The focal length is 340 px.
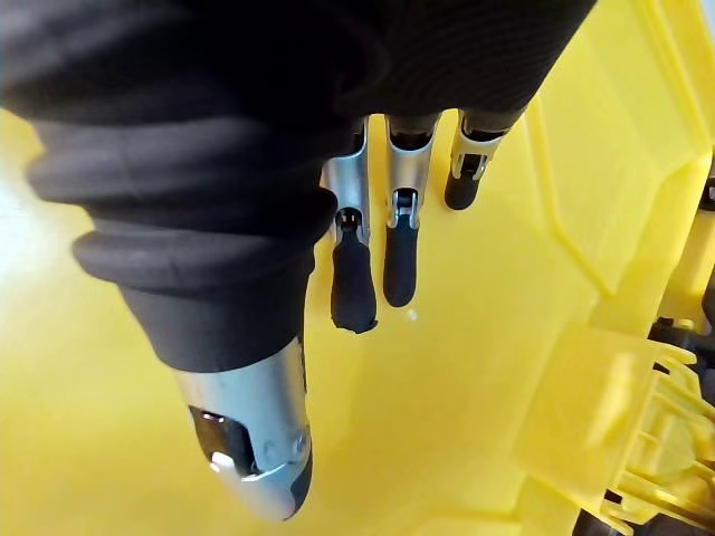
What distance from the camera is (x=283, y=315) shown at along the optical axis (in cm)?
6.0

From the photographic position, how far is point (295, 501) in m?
0.078

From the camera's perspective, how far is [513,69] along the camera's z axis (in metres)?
0.061

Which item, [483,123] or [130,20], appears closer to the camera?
[130,20]

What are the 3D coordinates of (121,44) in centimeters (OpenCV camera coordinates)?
(-2.4, -2.6, 3.6)

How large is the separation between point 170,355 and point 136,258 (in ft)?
0.061

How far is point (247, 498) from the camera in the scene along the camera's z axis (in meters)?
0.073

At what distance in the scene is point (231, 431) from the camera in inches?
2.48

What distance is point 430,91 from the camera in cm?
6.4

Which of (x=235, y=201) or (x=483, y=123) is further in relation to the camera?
(x=483, y=123)

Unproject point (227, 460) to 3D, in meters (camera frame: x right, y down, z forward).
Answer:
(-0.023, 0.035, 0.065)

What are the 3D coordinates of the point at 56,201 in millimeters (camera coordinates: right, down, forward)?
(-43, -12, 50)

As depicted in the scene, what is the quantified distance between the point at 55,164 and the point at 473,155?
0.126 metres

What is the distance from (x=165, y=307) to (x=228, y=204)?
0.79 inches

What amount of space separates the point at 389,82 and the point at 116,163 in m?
0.045

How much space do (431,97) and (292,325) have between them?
5.2cm

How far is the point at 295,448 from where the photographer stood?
0.235ft

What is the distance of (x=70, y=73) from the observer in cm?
3.8

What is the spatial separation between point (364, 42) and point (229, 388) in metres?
0.059

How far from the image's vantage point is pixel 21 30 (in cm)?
3.7

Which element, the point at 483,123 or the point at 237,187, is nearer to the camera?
the point at 237,187

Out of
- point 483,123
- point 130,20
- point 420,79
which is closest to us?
point 130,20

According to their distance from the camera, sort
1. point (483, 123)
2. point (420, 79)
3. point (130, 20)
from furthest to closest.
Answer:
point (483, 123) → point (420, 79) → point (130, 20)
